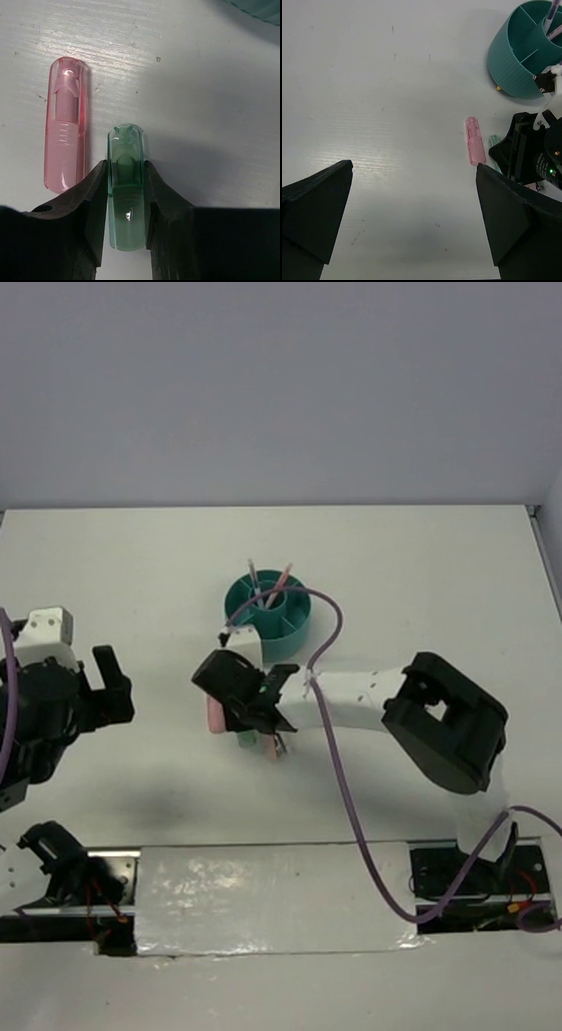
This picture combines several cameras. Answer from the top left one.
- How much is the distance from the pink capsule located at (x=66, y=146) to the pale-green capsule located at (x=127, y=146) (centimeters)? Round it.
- My estimate is 4 cm.
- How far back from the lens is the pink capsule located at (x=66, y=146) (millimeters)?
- 138 mm from the camera.
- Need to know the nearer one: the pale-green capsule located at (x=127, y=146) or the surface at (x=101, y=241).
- The surface at (x=101, y=241) is nearer.
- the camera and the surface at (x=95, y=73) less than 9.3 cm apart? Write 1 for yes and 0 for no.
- 0
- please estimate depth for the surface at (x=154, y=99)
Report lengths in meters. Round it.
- Around 0.14 m.
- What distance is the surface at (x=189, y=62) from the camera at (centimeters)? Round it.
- Somewhere near 13 cm.
